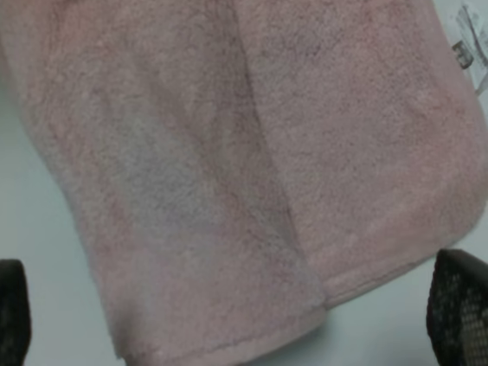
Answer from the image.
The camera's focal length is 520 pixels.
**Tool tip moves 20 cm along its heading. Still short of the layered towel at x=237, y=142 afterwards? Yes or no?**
no

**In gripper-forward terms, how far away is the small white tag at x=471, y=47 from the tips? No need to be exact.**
11 cm

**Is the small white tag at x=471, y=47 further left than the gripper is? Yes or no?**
no

